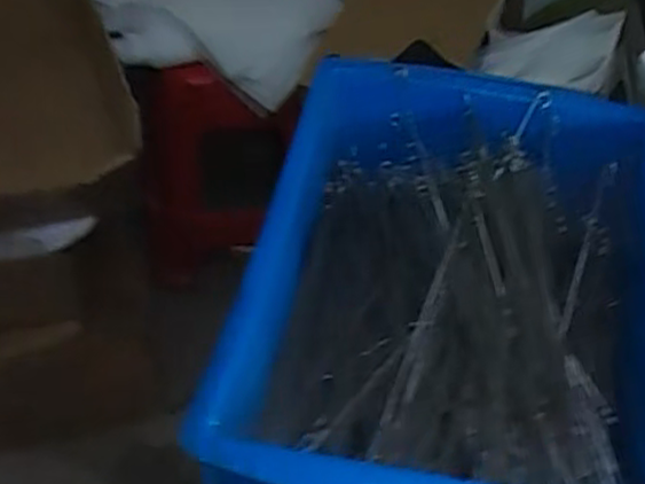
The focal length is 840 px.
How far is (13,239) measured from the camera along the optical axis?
3.935 ft

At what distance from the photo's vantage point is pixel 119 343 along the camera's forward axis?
56.11 inches

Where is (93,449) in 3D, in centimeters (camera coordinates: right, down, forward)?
(-38.6, 35.1, 145.8)

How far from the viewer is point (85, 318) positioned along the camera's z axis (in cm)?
135.8

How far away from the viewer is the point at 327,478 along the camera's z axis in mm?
456

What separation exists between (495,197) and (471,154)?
0.060 metres

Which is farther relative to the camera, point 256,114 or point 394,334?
point 256,114

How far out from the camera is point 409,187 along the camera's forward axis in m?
0.738

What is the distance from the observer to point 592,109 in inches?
29.66

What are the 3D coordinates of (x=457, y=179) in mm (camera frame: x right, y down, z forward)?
(117, -54, 712)

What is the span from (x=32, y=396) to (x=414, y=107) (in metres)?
0.900

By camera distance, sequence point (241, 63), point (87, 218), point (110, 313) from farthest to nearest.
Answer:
point (241, 63), point (110, 313), point (87, 218)

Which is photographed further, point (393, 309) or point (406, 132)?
point (406, 132)

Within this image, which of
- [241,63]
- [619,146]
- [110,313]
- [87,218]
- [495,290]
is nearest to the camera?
[495,290]

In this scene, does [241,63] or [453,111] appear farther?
[241,63]

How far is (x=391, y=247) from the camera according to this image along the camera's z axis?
706mm

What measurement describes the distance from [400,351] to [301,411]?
8.6 centimetres

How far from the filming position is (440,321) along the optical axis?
64.1 cm

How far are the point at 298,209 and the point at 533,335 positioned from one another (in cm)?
21.5

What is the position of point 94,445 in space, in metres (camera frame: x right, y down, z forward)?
(-0.385, 0.346, 1.460)

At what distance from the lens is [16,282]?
50.09 inches

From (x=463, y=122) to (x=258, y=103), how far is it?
78.3cm
